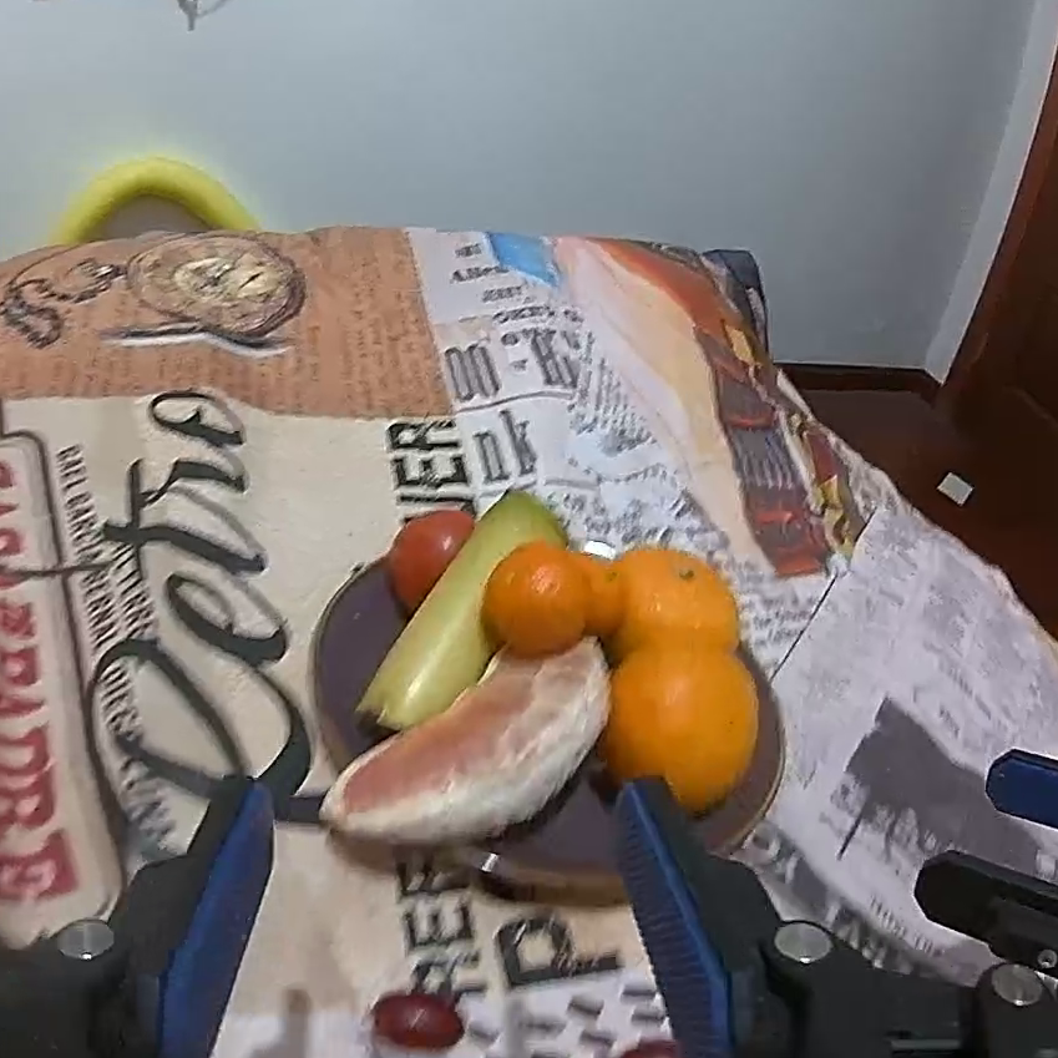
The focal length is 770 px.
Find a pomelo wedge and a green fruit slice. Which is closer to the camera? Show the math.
Pomelo wedge: pixel (471, 748), depth ≈ 23.2 cm
Green fruit slice: pixel (459, 592), depth ≈ 27.7 cm
Comparison: 23.2 < 27.7
Closer: pomelo wedge
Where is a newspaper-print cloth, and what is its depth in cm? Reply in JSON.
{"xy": [71, 667], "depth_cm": 29.7}
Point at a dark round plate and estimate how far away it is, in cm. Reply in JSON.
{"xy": [352, 654], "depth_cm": 30.0}
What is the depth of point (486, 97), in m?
1.123
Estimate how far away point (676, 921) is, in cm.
8.6
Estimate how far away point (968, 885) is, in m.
0.131
